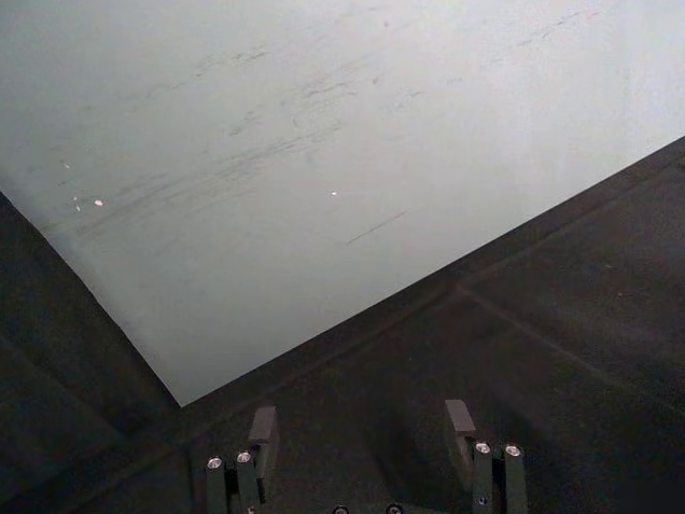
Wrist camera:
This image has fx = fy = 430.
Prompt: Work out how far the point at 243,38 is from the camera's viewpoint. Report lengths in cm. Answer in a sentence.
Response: The point at 243,38 has a depth from the camera of 60.1 centimeters.

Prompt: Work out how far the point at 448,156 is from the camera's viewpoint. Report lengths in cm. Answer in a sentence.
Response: The point at 448,156 has a depth from the camera of 77.0 centimeters.

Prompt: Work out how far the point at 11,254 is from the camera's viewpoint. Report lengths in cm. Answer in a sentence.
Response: The point at 11,254 has a depth from the camera of 53.8 centimeters.

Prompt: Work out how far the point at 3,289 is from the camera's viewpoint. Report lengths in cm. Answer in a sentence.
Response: The point at 3,289 has a depth from the camera of 53.1 centimeters.

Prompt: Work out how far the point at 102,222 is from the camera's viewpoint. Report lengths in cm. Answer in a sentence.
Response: The point at 102,222 has a depth from the camera of 61.9 centimeters.

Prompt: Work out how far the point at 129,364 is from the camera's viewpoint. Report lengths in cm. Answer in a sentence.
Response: The point at 129,364 has a depth from the camera of 64.6 centimeters.

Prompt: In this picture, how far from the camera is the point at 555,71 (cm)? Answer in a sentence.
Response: Measured from the camera, the point at 555,71 is 78.9 centimeters away.

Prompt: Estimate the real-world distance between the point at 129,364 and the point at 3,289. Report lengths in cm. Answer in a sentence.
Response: The 3D distance between the point at 129,364 and the point at 3,289 comes to 19.7 centimeters.

